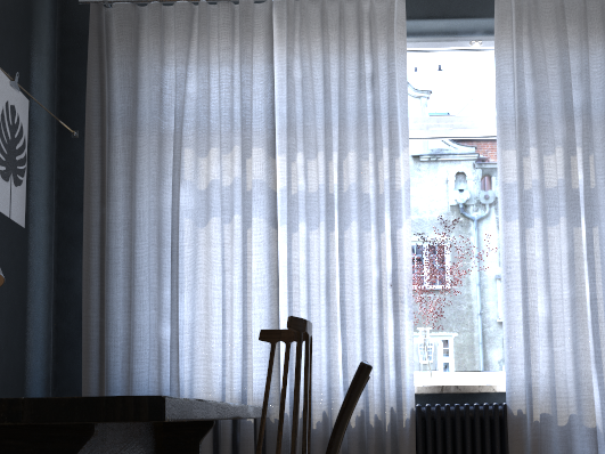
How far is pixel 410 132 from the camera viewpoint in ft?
17.6

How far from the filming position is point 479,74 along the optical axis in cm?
545

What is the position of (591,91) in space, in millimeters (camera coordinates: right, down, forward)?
(1428, -664, 5000)

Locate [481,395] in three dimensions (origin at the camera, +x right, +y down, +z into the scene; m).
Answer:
(0.88, 0.83, 4.92)

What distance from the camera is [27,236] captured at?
4.74 meters

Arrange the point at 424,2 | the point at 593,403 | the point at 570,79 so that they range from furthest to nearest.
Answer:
the point at 424,2, the point at 570,79, the point at 593,403

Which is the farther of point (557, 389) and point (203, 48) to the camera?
point (203, 48)

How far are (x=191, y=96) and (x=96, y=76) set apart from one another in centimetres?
48

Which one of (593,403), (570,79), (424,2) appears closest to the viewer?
(593,403)

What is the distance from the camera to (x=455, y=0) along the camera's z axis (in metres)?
5.30

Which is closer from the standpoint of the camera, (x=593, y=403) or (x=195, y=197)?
(x=593, y=403)

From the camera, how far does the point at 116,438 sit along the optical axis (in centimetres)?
198

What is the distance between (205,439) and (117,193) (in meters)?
1.29

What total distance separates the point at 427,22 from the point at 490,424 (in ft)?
6.86

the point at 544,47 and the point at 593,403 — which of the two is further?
the point at 544,47

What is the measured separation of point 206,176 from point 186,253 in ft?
1.29

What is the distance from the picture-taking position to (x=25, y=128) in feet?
14.5

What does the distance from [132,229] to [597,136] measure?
2.32 metres

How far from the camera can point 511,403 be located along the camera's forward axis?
474 cm

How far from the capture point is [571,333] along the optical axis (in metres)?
4.78

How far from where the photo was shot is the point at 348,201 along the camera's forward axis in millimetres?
4923

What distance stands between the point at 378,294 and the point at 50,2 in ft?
7.37

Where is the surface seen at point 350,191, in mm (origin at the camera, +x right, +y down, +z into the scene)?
(234, -174, 4956)
